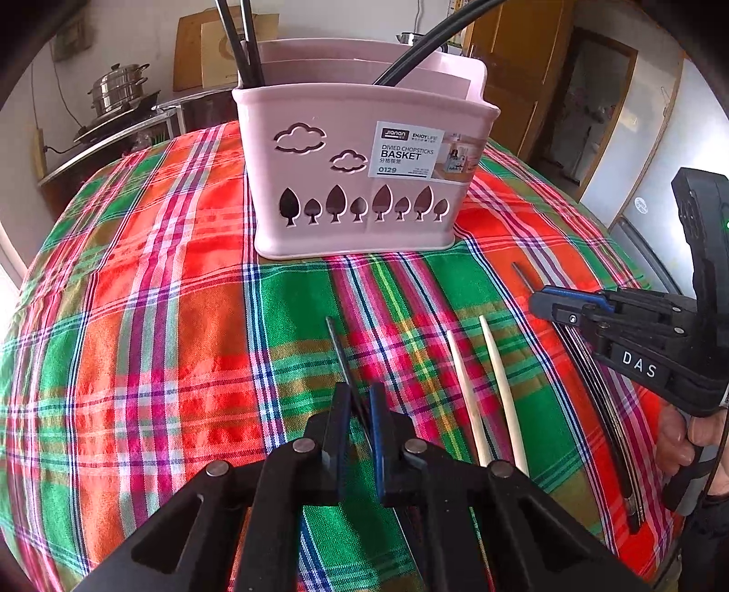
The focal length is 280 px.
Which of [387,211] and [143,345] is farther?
[387,211]

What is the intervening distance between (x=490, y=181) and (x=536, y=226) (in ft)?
0.293

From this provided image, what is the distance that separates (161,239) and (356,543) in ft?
0.771

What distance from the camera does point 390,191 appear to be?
0.507 ft

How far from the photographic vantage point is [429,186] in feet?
0.507

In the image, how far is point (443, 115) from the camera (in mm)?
113

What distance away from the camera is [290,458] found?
0.239 feet

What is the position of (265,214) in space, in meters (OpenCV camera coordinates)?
(-0.057, -0.063, 0.154)

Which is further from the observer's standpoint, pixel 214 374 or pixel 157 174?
pixel 157 174

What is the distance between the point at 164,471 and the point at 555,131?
12.349ft

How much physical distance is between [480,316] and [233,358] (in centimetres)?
14.3

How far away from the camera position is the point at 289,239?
0.557ft

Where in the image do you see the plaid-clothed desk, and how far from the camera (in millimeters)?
(159, 318), 135 millimeters

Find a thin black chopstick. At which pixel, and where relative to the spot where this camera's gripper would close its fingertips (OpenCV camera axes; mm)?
(336, 345), offset (-12, -21, 11)

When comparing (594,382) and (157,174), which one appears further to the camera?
(157,174)

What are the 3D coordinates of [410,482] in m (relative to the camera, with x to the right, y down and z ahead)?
(0.014, 0.046, 0.069)

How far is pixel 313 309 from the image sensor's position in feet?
0.497

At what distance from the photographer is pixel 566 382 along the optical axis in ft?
0.461

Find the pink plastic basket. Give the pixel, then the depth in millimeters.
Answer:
(364, 181), 146 millimeters

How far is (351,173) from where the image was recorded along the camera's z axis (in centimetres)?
14.0
